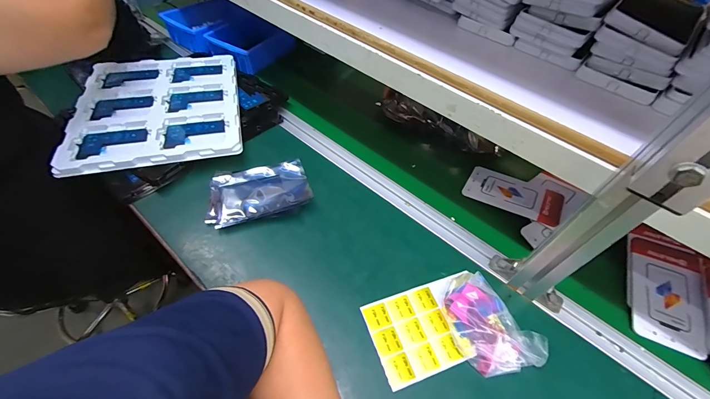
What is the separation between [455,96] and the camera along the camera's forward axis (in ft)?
1.261

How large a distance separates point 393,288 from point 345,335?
0.300 ft

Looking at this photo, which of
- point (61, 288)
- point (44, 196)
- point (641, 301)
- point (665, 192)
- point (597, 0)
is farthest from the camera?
point (61, 288)

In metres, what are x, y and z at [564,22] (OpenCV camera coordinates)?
(0.266, -0.225, 0.396)

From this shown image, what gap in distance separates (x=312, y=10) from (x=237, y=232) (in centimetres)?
35.0

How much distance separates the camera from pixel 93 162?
1.572 feet

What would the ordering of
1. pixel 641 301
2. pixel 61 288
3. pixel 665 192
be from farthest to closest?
1. pixel 61 288
2. pixel 641 301
3. pixel 665 192

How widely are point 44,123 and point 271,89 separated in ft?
1.292

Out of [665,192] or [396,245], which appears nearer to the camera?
[665,192]

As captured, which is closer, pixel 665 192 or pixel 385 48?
pixel 665 192

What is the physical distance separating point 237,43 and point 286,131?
0.316 meters

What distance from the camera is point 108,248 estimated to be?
73.3 cm

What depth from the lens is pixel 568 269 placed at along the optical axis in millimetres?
376

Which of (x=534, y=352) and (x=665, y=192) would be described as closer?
(x=665, y=192)

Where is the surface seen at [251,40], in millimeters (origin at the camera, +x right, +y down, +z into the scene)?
(-251, -385, 754)

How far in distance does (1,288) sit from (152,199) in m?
0.462

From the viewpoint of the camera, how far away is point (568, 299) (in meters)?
0.443

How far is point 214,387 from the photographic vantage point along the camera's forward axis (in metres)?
0.213

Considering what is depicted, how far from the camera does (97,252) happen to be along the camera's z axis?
722mm

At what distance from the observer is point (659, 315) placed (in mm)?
436

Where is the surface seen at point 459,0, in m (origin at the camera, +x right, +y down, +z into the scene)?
(0.149, -0.286, 0.446)

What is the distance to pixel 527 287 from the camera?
435 mm

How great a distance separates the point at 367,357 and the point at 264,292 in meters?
0.154
